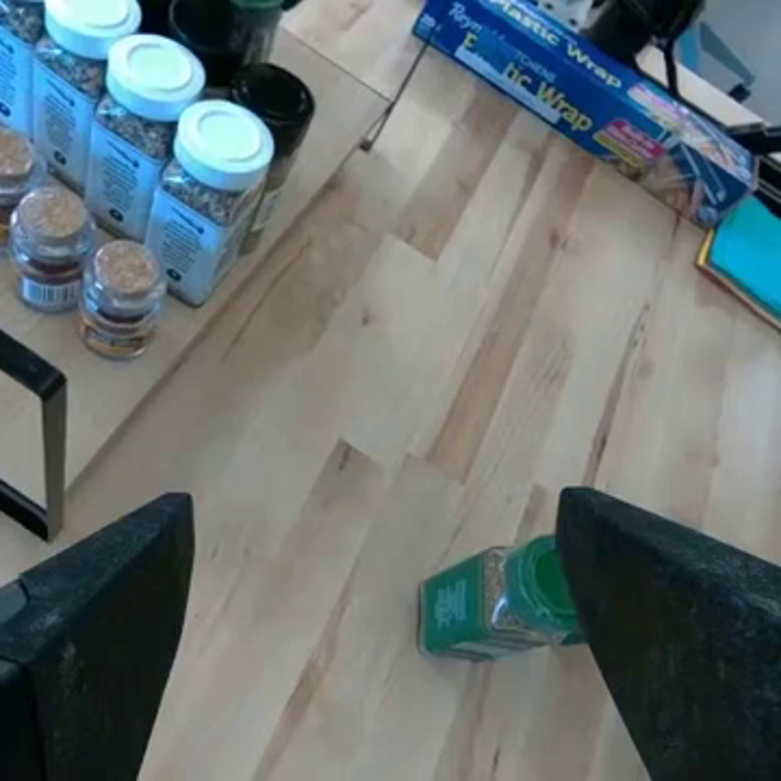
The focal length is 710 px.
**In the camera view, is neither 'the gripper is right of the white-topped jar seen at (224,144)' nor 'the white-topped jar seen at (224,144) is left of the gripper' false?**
yes

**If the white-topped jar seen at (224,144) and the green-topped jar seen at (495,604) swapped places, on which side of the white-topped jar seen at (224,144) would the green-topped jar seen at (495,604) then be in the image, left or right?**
left

